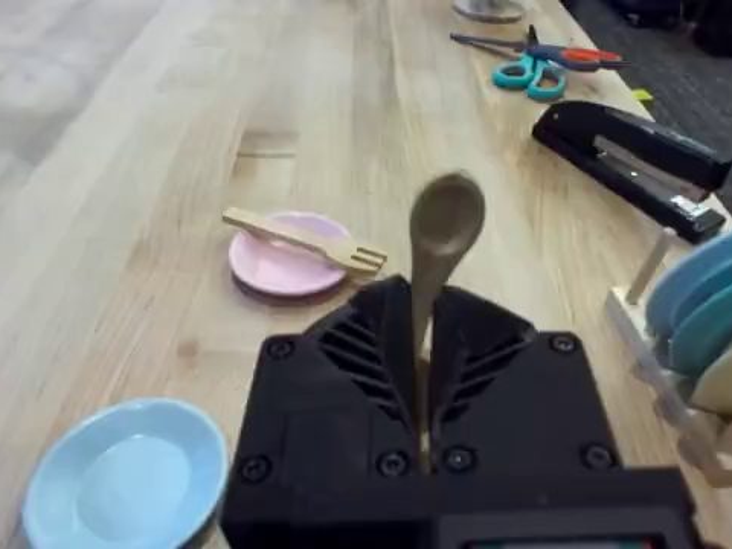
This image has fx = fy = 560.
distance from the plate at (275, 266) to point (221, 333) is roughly six centimetres
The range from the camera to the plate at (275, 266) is thirty-six centimetres.
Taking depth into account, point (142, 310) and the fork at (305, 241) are ten centimetres apart.
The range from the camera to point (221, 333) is thirty-two centimetres.
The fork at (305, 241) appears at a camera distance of thirty-six centimetres.
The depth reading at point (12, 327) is thirty-two centimetres.
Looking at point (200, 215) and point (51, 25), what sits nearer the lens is point (200, 215).
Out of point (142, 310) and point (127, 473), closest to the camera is point (127, 473).
